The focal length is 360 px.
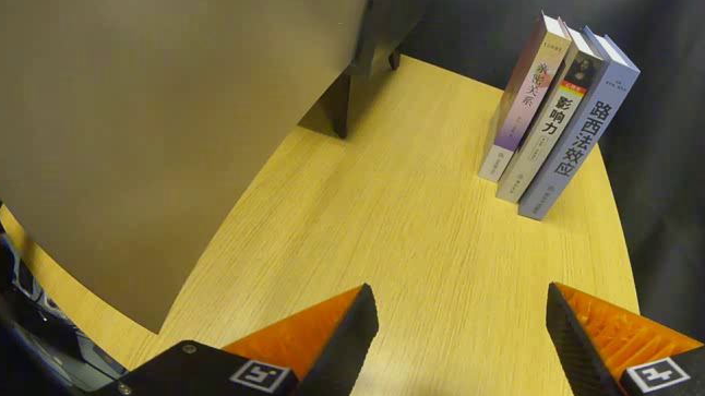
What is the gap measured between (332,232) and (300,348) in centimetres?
23.8

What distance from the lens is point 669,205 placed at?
532 mm

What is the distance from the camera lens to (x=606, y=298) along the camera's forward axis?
11.70 inches

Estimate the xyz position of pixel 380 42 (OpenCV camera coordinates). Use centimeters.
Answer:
(2.2, -18.5, 33.5)

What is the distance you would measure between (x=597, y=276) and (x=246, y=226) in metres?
0.38

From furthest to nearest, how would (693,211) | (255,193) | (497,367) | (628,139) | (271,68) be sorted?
(628,139)
(693,211)
(255,193)
(497,367)
(271,68)

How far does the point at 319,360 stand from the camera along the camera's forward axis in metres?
0.10

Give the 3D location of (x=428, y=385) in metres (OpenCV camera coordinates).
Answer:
(0.045, 0.178, 0.245)

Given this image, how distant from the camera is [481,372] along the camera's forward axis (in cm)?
25.2

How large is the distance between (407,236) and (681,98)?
0.72 m

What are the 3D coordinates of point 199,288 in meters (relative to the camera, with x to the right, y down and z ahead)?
(-0.143, 0.095, 0.284)

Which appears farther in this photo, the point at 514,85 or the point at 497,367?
the point at 514,85

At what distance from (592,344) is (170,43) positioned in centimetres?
18.1

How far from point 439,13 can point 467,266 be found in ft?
2.12

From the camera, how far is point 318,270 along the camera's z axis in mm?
314

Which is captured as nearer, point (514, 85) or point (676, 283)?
point (514, 85)

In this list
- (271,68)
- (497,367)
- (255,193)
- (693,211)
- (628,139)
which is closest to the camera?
(271,68)

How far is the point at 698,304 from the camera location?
44.5cm

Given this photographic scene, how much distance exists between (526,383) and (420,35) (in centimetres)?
76.8

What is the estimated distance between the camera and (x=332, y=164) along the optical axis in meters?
0.41

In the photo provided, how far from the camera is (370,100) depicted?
0.50m

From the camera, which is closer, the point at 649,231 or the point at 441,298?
the point at 441,298

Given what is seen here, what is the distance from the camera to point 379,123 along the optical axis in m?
0.47
